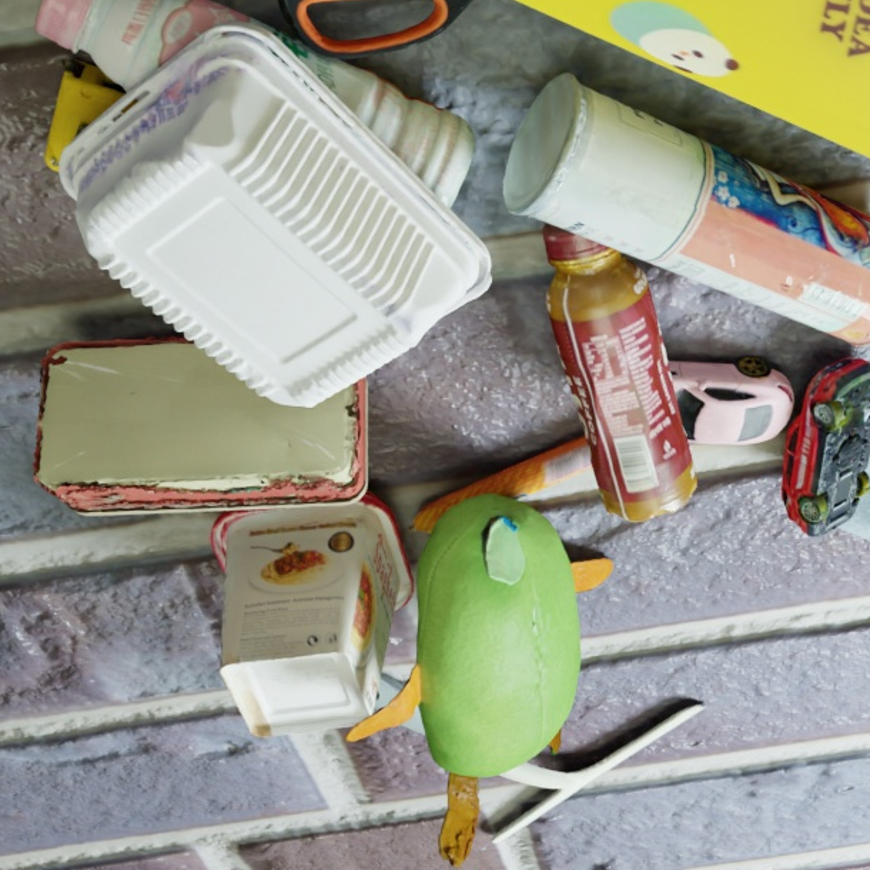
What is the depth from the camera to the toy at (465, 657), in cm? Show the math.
Opposite edges: (564, 542), (439, 850)
Real size across the line of sight ~ 21.1 cm
Apparent size = sqrt((564 - 439)**2 + (850 - 542)**2) = 332 px
Focal length ~ 1310 px
Distance from the camera = focal length * real size / apparent size = 1310 * 21.1 / 332 = 83.3 cm
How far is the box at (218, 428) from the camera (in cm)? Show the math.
Opposite edges: (37, 428), (368, 421)
Real size across the line of sight ~ 18.0 cm
Apparent size = sqrt((368 - 37)**2 + (428 - 421)**2) = 331 px
Distance from the camera = focal length * real size / apparent size = 1310 * 18.0 / 331 = 71.2 cm
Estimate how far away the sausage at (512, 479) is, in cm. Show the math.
Opposite edges: (413, 528), (590, 450)
Real size across the line of sight ~ 12.2 cm
Apparent size = sqrt((590 - 413)**2 + (528 - 450)**2) = 193 px
Distance from the camera = focal length * real size / apparent size = 1310 * 12.2 / 193 = 82.8 cm
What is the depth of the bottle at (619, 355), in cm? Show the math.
Opposite edges: (568, 231), (643, 521)
Real size across the line of sight ~ 16.6 cm
Apparent size = sqrt((643 - 568)**2 + (521 - 231)**2) = 300 px
Distance from the camera = focal length * real size / apparent size = 1310 * 16.6 / 300 = 72.5 cm
